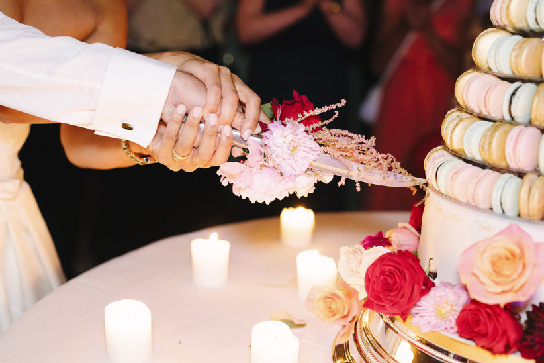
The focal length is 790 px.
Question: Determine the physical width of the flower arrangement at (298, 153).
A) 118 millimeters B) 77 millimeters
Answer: A

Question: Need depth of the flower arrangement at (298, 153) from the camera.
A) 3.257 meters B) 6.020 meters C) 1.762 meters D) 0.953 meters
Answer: D

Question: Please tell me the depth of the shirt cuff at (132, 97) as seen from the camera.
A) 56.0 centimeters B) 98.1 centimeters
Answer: B

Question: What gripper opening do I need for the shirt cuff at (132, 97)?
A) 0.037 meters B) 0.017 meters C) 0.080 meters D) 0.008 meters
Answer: C

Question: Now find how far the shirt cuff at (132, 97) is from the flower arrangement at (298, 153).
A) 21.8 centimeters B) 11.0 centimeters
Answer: A

